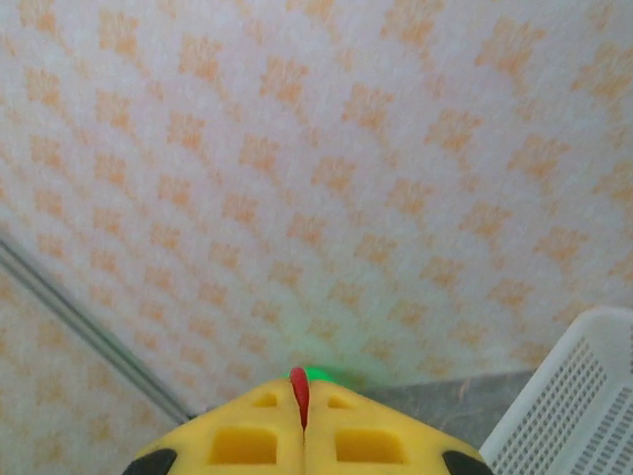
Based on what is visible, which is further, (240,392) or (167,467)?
(240,392)

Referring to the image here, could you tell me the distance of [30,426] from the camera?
0.687m

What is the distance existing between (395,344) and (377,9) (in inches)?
18.82

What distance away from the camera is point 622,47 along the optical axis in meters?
0.383

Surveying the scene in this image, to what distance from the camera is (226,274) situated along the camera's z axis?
26.15 inches

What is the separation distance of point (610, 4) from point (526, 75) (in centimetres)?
7.8

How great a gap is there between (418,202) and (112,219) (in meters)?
0.446

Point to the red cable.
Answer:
[300,393]

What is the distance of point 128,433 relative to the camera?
834mm

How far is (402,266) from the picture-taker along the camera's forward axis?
0.585 m

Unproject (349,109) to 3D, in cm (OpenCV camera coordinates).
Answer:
(3.5, -13.8, 46.7)

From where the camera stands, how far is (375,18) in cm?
40.8

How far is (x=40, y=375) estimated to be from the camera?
2.363 feet

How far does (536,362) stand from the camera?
642 mm

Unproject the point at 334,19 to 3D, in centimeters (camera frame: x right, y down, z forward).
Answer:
(1.7, -21.0, 41.6)

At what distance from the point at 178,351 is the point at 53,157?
41.5 cm

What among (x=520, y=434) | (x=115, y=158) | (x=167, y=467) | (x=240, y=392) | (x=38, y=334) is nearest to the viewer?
(x=167, y=467)

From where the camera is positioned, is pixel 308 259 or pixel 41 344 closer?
pixel 308 259
